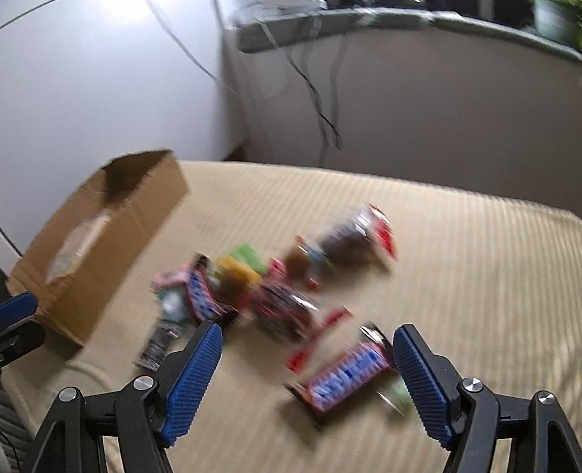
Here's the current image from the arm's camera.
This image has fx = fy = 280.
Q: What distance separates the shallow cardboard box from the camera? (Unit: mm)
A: 259 millimetres
